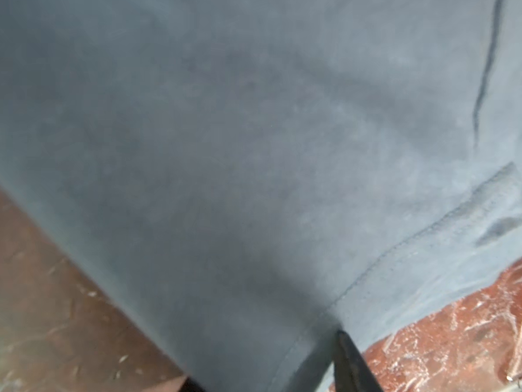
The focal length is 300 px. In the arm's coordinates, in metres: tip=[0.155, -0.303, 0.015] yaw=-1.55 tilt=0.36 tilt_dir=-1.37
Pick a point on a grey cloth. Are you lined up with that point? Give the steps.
Grey cloth: pixel (242, 139)
Where the gripper would land: (277, 352)
Gap right in the picture ≈ -0.008 m
Gap up in the picture ≈ 0.064 m
Picture right, in the arm's axes = (cos(yaw), sin(yaw)) = (cos(-1.55), sin(-1.55)) = (0.021, -1.000)
Picture up, in the arm's axes = (-sin(yaw), cos(yaw)) = (1.000, 0.021)
Move = gap right × picture right + gap up × picture up = -0.008 × (0.021, -1.000) + 0.064 × (1.000, 0.021) = (0.064, 0.009) m
Target = tip + move = (0.155, -0.303) + (0.064, 0.009) = (0.219, -0.294) m
Length of the move = √(0.064² + 0.009²) = 0.065 m
Lined up (within 0.02 m)? 0.065 ≥ 0.02, so no
